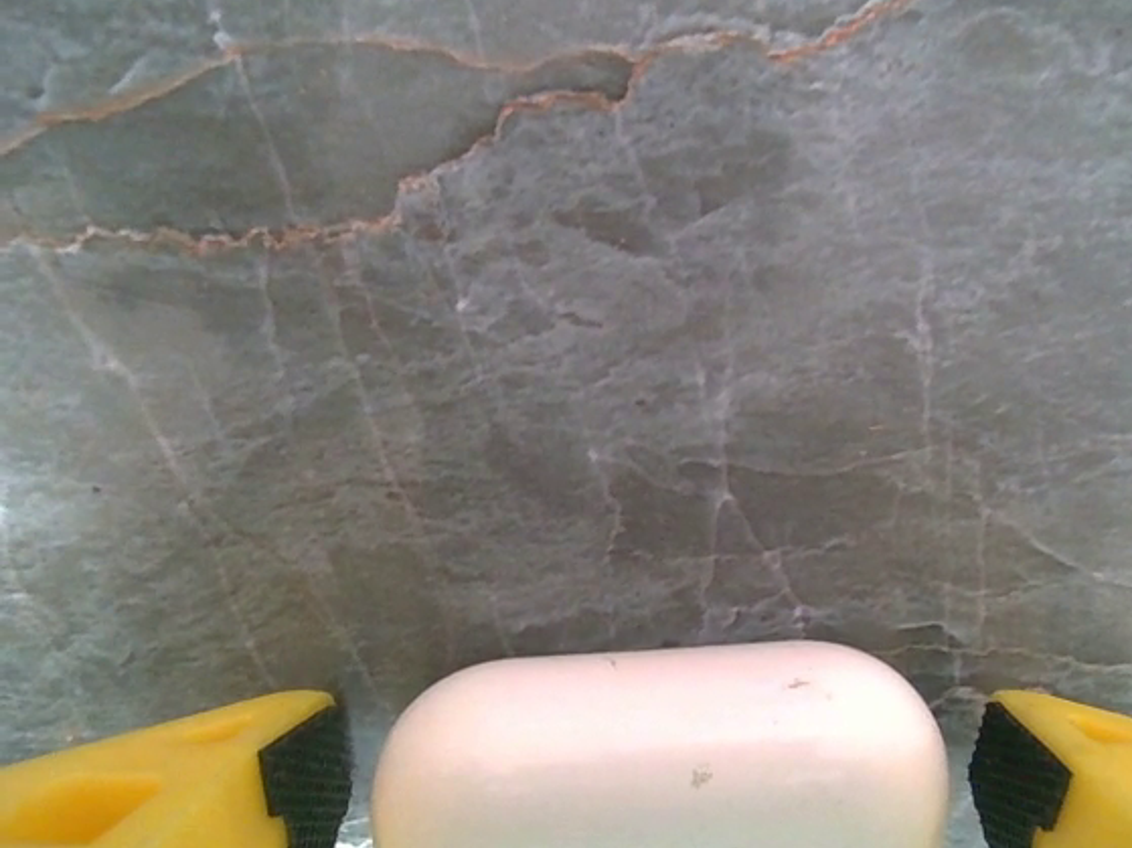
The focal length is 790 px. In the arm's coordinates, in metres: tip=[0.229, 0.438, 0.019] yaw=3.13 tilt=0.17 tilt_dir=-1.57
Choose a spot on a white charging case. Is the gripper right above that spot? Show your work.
White charging case: pixel (750, 780)
Where the gripper would land: (659, 726)
Error right in the picture ~ 0.008 m
Error up in the picture ~ 0.008 m (measured in the arm's xy plane; from this camera angle, the point appears below the landing spot)
Picture right, in the arm's axes = (cos(yaw), sin(yaw)) = (cos(3.13), sin(3.13)) = (-1.000, 0.012)
Picture up, in the arm's axes = (-sin(yaw), cos(yaw)) = (-0.012, -1.000)
Move = error right * picture right + error up * picture up = 0.008 * (-1.000, 0.012) + 0.008 * (-0.012, -1.000) = (-0.008, -0.008) m
Target = tip + move = (0.229, 0.438) + (-0.008, -0.008) = (0.221, 0.430) m
Length of the move = sqrt((-0.008)**2 + (-0.008)**2) = 0.011 m
Lined up (within 0.02 m)? 0.011 < 0.02, so yes
